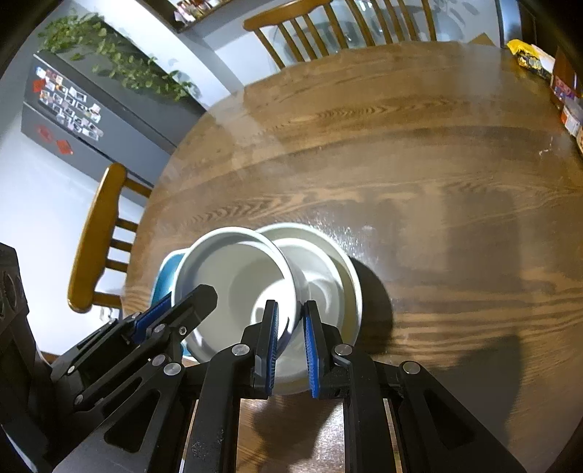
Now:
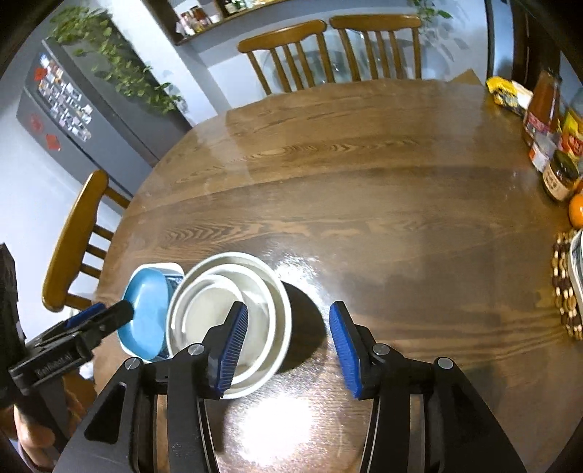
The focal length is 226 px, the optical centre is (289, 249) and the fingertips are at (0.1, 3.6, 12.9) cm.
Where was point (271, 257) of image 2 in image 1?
[321, 229]
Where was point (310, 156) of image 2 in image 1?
[347, 119]
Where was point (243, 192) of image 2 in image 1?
[277, 163]
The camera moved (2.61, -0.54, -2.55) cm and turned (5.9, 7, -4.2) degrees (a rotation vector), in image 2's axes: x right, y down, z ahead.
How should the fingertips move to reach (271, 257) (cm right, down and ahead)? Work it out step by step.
In image 1: (321, 229)
Lens distortion: small
With the camera's turn undone = (321, 229) rotated by (-5.9, -7, 4.2) degrees = (294, 254)
Parallax in x = 294 − 271 = 23 px
Pixels from centre = 294 − 289 = 5 px
Depth = (focal length × move right − pixels from centre × move ahead) / parallax = (226 × 2.61 − 5 × (-2.55)) / 23 = (589.86 − (-12.75)) / 23 = 602.61 / 23 = 26.2 cm
Right of the camera = (x − centre x) × depth / focal length = (271 − 289) × 26.2 / 226 = -2.1 cm
Down from the camera = (y − centre y) × depth / focal length = (257 − 249) × 26.2 / 226 = 0.9 cm
Offset = (right, down, depth) − fingertips = (-2.1, 0.9, 26.2) − (0.1, 3.6, 12.9) = (-2.2, -2.7, 13.3) cm
Between the fingers? no
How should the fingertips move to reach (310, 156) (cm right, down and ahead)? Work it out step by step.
In image 1: (347, 119)
Lens distortion: too large to triangulate
Depth by eye ≈ 32.5 cm
Right of the camera ≈ 3.2 cm
Down from the camera ≈ -14.4 cm
Offset = (right, down, depth) − fingertips = (3.2, -14.4, 32.5) − (0.1, 3.6, 12.9) = (3.1, -18.0, 19.6) cm
Between the fingers? no
